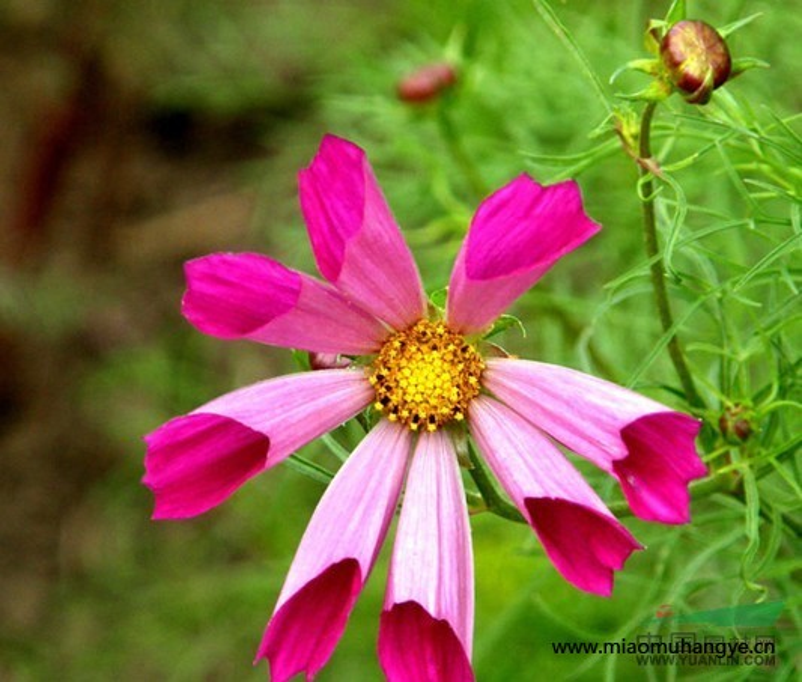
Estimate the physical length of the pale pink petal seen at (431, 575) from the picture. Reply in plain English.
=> around 0.032 meters
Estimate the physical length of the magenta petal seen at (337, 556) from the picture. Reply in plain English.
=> around 0.036 meters
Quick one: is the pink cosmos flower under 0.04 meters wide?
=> no
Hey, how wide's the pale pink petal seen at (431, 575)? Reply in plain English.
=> 0.011 meters, roughly.
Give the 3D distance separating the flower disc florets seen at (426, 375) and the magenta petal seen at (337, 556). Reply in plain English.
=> ~0.029 meters
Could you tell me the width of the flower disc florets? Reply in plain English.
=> I'd estimate 0.015 meters.
